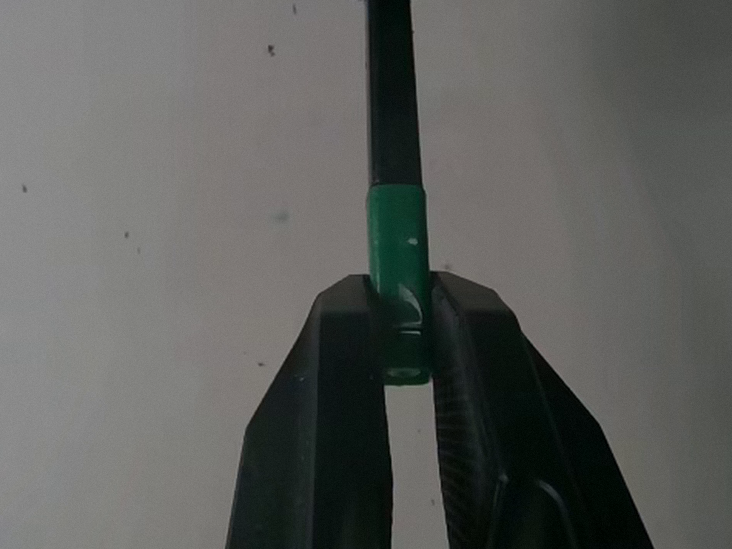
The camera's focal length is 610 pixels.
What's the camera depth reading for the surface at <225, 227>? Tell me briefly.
17.1 centimeters.
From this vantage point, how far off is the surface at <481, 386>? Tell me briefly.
7.0 centimeters or so.
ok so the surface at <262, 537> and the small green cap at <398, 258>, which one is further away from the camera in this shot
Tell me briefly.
the small green cap at <398, 258>
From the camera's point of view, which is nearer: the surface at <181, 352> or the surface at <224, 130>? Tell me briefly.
Looks like the surface at <181, 352>.
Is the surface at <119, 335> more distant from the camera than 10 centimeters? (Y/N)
Y
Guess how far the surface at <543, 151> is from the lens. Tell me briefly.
Somewhere near 16.8 centimeters.
